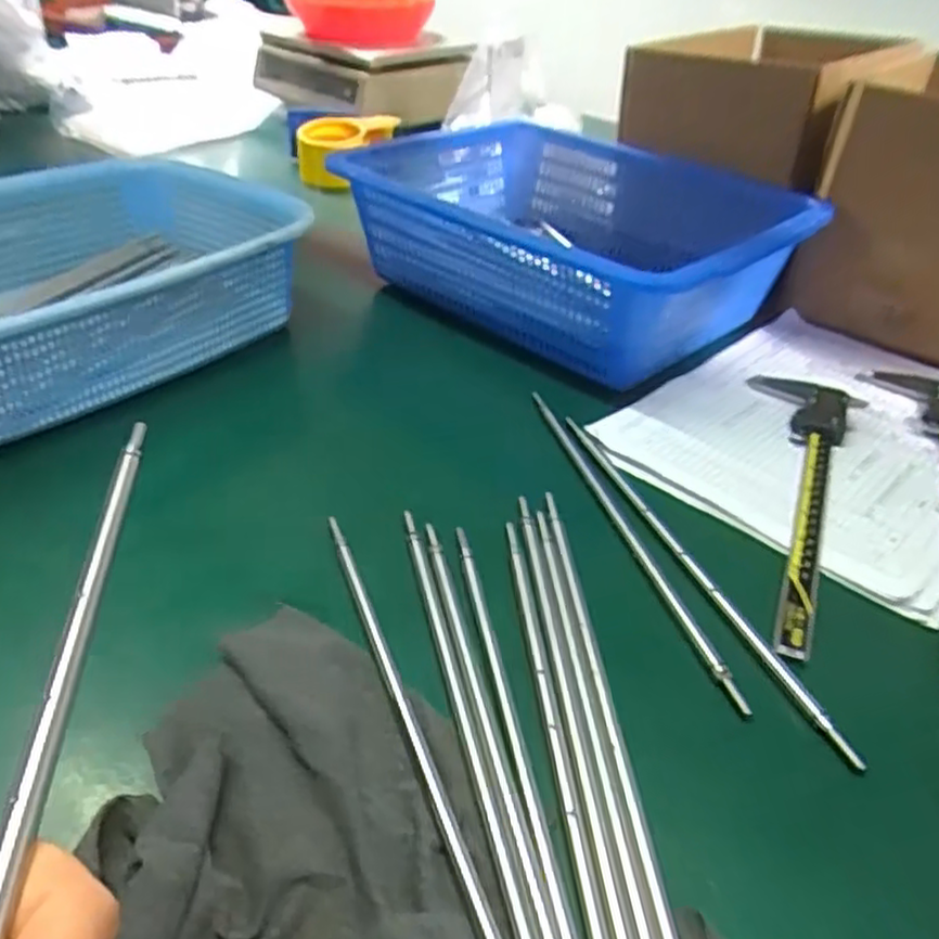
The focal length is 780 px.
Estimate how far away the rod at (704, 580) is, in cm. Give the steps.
Endpoints: (568, 418), (863, 773)
Physical span ≈ 25.5 cm
Apparent span = √((863 − 568)² + (773 − 418)²) = 462 px
Distance from the camera = focal length × physical span / apparent span = 780 × 25.5 / 462 = 43.1 cm
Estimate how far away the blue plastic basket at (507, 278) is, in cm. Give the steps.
Endpoints: (327, 166), (769, 294)
Physical span ≈ 39.2 cm
Apparent span = √((769 − 327)² + (294 − 166)²) = 460 px
Distance from the camera = focal length × physical span / apparent span = 780 × 39.2 / 460 = 66.5 cm
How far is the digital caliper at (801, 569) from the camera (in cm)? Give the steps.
Endpoints: (835, 387), (776, 652)
Physical span ≈ 16.7 cm
Apparent span = √((835 − 776)² + (652 − 387)²) = 271 px
Distance from the camera = focal length × physical span / apparent span = 780 × 16.7 / 271 = 48.1 cm
